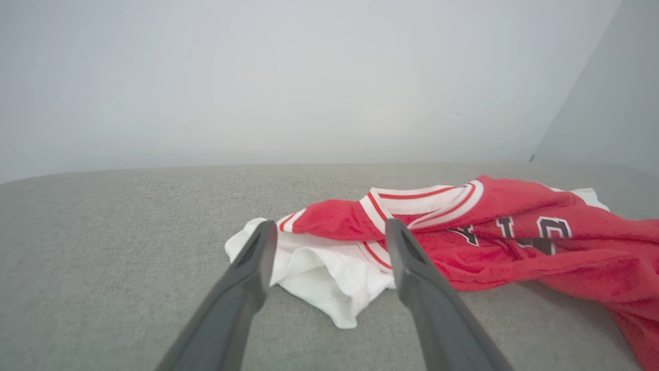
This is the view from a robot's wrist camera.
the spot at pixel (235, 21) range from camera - 362 millimeters
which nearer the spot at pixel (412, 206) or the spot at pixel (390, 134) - the spot at pixel (412, 206)
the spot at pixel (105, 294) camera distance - 204 millimeters
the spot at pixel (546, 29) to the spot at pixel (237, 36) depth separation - 81 millimeters
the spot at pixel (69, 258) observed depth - 229 millimeters
